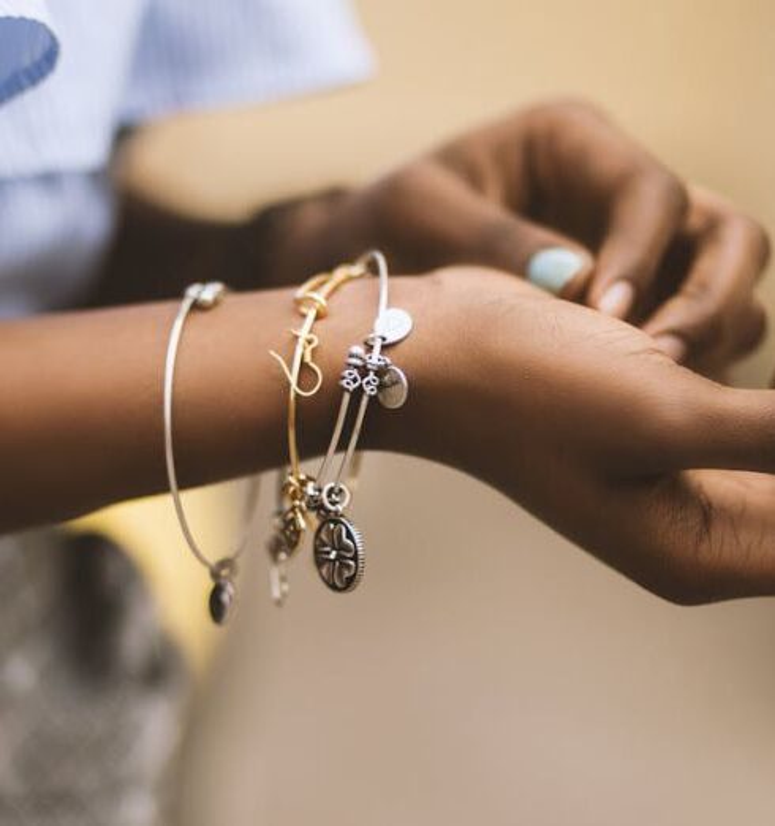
Determine the length of the silver bangle bracelet seen at column 331, row 486. Report lengths in cm. Answer: 6.8 centimetres.
I'm curious how long the round silver charm seen at column 339, row 554 is. Report lengths in cm. Answer: 1.6 centimetres.
please estimate depth for the round silver charm seen at column 339, row 554
Report lengths in cm. Answer: 30.8 centimetres.
dist the gold bangle bracelet seen at column 301, row 359 to the silver bangle bracelet seen at column 331, row 486 in cm? Answer: 2.7 centimetres.
